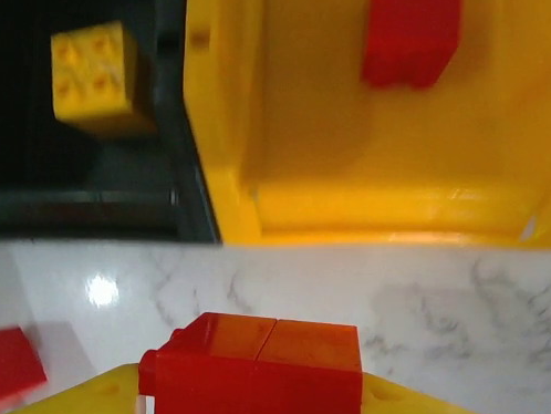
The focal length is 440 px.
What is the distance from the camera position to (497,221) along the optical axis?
149 mm

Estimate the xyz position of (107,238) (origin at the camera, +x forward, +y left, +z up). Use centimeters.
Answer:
(17.2, 6.8, -1.3)

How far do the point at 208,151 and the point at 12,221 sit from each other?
100mm

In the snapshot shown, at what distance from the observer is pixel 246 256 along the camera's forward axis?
0.194m

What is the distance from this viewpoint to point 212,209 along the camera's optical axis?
153mm

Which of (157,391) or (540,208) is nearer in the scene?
(157,391)

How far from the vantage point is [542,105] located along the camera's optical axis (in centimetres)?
15.9

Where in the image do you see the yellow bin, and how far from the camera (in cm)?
[388,208], 14.9 cm

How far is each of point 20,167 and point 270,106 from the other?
0.403 ft

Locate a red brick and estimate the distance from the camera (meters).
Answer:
[256, 385], 0.072 meters

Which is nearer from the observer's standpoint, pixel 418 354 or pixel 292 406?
pixel 292 406

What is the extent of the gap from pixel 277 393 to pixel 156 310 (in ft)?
0.450

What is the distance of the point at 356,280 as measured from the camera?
18.6cm

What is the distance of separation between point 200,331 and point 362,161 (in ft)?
0.401

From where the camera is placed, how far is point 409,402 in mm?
76

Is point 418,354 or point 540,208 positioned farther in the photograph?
point 418,354

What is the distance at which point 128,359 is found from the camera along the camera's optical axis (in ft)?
0.639

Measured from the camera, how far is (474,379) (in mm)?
175

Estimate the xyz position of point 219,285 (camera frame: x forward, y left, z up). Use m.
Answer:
(0.194, 0.025, -0.035)
